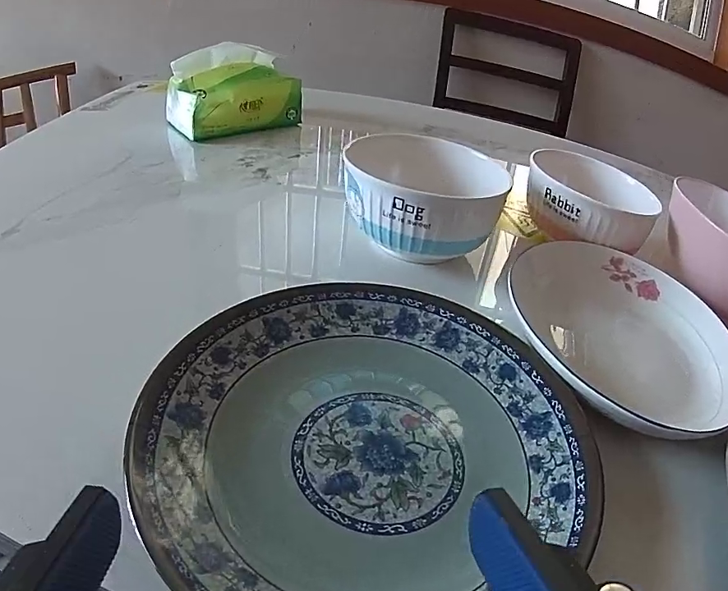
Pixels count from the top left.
Can you tell how far point (702, 164) is from the camera?
1: 9.84 metres
2: 4.76 metres
3: 2.30 metres
4: 1.11 metres

4

Can you tell how far the green tissue pack at pixel (236, 107) is from the camera?
1: 0.81 metres
2: 0.48 metres

2

Can you tell how far the marble table at pixel (13, 273) is from the camera?
1: 0.17 metres
2: 0.28 metres
3: 0.45 metres

2

Can you tell how far point (389, 413) is from the camera?
1: 0.22 metres
2: 0.32 metres

1

